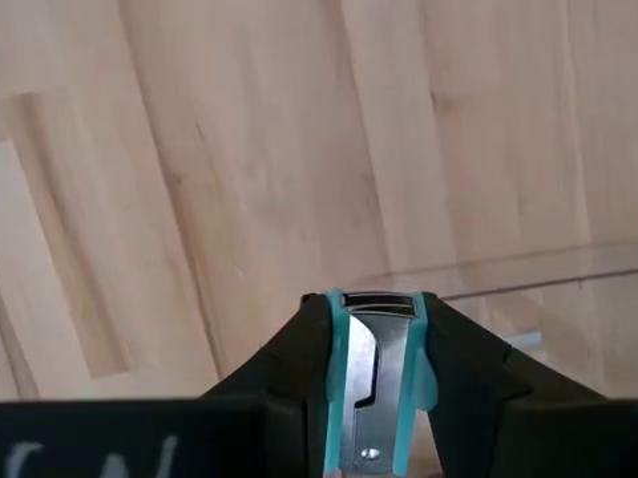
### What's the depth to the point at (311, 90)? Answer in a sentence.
Relative to the camera, the point at (311, 90) sits at a depth of 28.2 centimetres.

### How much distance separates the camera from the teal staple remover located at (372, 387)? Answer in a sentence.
The range from the camera to the teal staple remover located at (372, 387) is 9.2 centimetres.

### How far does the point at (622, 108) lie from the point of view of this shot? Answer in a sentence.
Along the camera's viewing axis, the point at (622, 108) is 27.6 centimetres out.

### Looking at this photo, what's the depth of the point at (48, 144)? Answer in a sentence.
From the lens, the point at (48, 144) is about 29.5 centimetres away.

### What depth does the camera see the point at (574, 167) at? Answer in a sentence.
The picture puts the point at (574, 167) at a depth of 28.3 centimetres.

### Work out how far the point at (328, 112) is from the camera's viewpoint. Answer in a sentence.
From the look of it, the point at (328, 112) is 28.4 centimetres from the camera.

